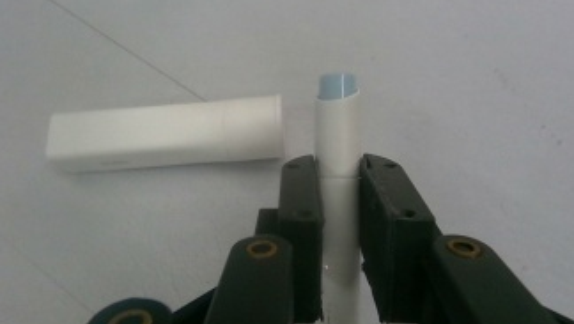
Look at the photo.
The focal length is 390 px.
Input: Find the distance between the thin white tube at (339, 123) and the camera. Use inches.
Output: 3.7 inches
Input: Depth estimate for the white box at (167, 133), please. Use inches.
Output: 5.6 inches
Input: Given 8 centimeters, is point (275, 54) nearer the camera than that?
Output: No
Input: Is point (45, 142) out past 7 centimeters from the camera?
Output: Yes
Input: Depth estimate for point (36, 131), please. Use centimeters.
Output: 16.8 centimeters
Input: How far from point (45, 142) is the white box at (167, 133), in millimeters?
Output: 63 millimeters
